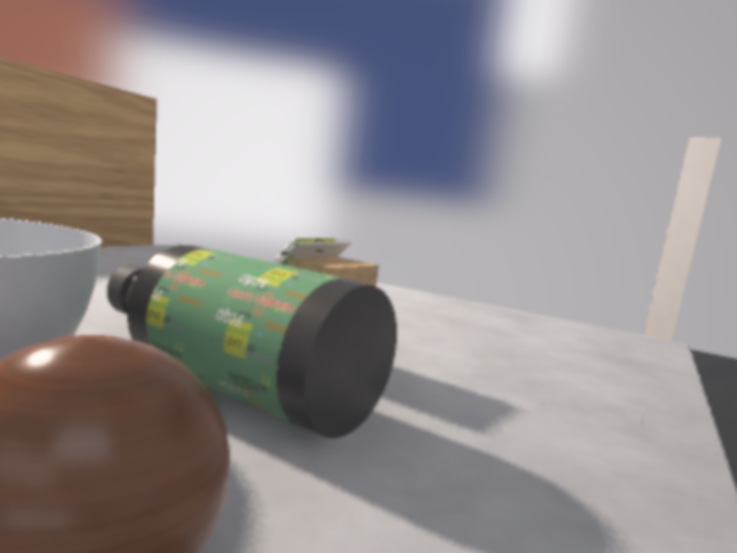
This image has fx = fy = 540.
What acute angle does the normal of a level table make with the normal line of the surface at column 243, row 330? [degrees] 72
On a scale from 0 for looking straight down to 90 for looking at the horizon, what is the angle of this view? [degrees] 82
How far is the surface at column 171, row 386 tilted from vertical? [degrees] 53
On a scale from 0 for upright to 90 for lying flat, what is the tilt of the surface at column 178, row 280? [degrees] 40
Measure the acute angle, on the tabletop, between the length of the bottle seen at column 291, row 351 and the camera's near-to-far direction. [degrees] 57
